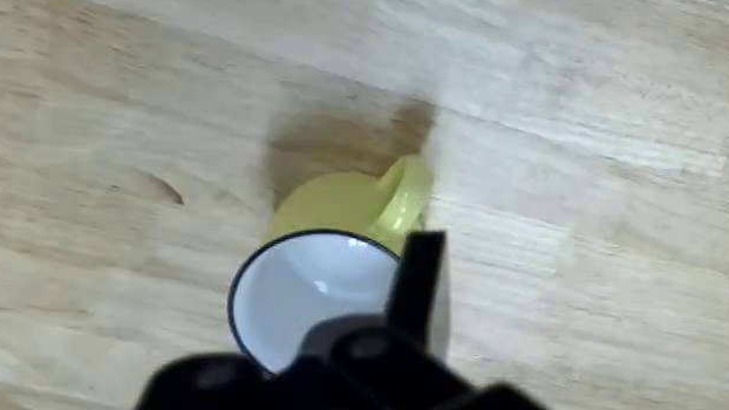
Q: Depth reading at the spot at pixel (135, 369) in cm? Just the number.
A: 57.2
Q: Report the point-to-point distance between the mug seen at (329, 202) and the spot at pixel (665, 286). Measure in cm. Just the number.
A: 21.6
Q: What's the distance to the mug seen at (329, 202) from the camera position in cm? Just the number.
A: 45.2
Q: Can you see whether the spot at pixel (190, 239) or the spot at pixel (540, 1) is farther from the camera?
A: spot at pixel (190, 239)
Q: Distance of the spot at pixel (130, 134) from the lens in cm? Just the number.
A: 50.2
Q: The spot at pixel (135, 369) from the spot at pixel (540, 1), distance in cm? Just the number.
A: 33.6
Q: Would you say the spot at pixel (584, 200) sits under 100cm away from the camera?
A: yes
